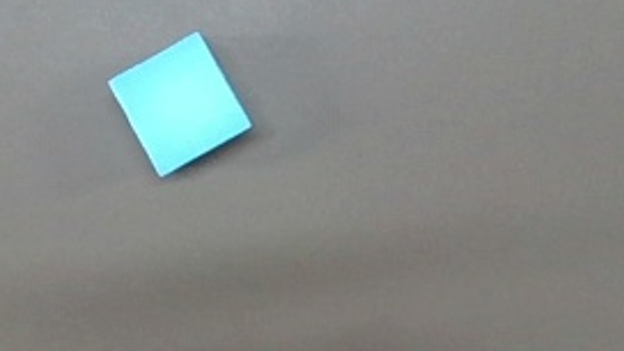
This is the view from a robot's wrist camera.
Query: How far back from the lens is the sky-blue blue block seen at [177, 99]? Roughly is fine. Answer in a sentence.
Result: From the lens, the sky-blue blue block seen at [177, 99] is about 52 cm away.
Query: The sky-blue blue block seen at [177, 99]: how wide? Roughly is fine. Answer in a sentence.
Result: From the image, the width of the sky-blue blue block seen at [177, 99] is estimated at 6 cm.
